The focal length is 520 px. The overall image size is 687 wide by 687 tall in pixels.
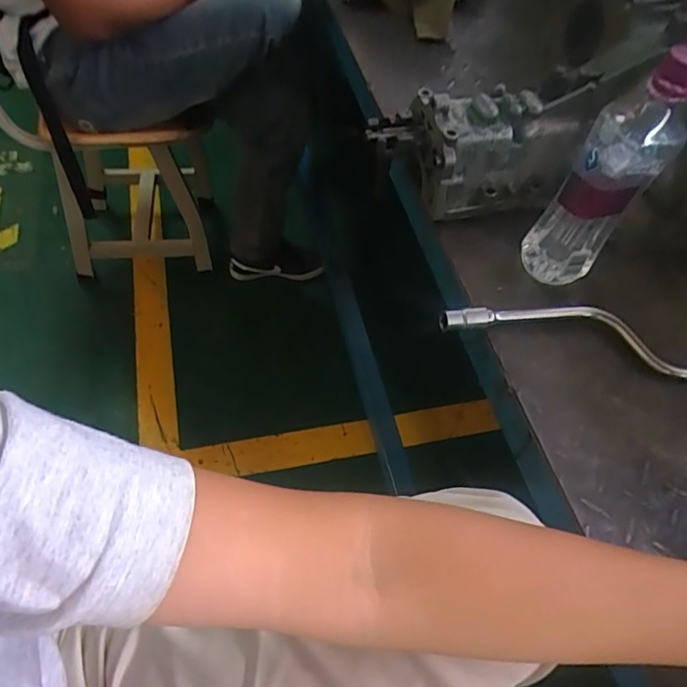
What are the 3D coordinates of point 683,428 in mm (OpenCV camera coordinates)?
(283, 74, 453)

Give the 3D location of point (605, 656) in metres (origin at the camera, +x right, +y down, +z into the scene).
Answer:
(0.134, 0.161, 0.264)

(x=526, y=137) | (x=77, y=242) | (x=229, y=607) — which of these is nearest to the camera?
(x=229, y=607)

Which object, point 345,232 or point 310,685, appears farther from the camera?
point 345,232

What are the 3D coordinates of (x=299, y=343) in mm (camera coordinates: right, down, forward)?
(-118, 5, 1352)

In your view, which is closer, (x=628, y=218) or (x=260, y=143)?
(x=628, y=218)

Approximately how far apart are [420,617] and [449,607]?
0.01m

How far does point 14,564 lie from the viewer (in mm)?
175

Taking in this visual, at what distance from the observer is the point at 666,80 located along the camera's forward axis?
401 mm

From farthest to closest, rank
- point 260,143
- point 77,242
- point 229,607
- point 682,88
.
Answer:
point 77,242 → point 260,143 → point 682,88 → point 229,607

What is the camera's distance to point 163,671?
32.0 centimetres

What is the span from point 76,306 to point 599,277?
50.54 inches

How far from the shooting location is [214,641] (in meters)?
0.32

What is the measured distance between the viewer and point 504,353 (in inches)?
18.81

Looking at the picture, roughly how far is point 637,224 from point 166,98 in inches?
31.54

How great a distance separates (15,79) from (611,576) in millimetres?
1205

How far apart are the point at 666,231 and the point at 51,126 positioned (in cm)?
105.8

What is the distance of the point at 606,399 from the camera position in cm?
46.6

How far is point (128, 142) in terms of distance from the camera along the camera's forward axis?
106.1 cm

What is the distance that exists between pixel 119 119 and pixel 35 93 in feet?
0.51

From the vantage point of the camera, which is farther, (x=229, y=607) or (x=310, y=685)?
(x=310, y=685)

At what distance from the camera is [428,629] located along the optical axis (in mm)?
244

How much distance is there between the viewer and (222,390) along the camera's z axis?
1.39 m
